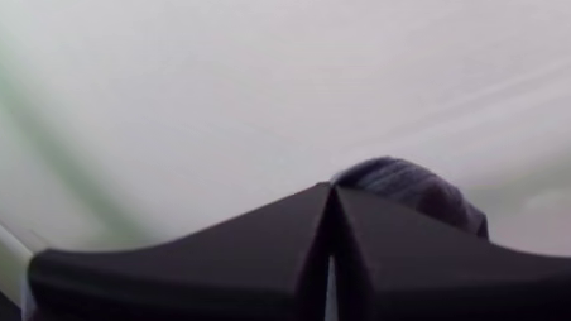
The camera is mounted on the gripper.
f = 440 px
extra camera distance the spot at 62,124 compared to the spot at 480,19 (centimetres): 25.7
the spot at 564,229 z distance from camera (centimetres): 54.6
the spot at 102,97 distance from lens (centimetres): 58.1
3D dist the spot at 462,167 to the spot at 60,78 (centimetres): 57.6
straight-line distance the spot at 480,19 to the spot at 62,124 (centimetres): 62.4
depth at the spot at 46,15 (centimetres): 50.8
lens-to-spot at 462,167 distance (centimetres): 51.5
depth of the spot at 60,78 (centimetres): 57.8
